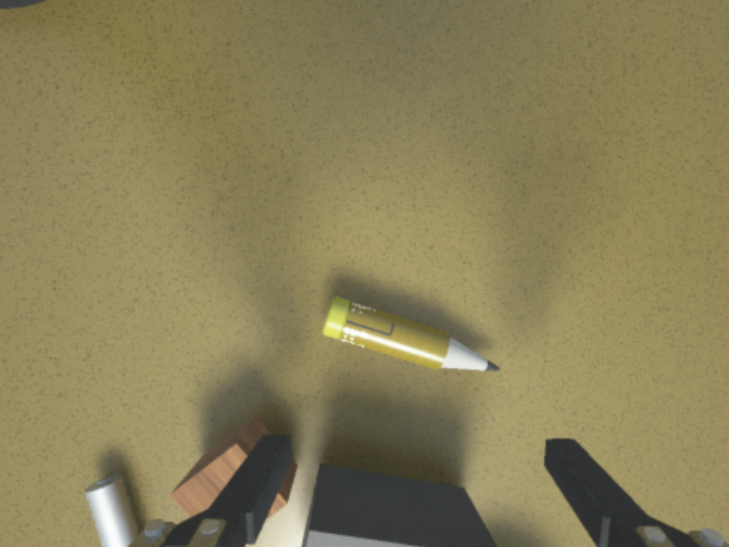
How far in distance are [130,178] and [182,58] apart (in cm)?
6.0

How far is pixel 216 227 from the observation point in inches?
7.39

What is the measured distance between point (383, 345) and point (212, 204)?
10.4cm

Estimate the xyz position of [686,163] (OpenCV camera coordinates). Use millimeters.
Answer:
(173, -57, 198)

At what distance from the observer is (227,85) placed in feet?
0.623

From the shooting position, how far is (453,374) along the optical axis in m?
0.190

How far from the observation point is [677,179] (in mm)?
197

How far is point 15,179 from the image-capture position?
0.607ft

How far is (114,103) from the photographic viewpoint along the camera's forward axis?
0.616ft

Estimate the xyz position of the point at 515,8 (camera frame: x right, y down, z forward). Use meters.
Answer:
(0.076, -0.130, 0.196)

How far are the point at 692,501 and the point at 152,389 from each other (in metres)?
0.295

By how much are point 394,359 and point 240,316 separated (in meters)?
0.078

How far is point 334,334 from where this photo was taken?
17.3 cm

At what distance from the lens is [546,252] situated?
0.193 metres
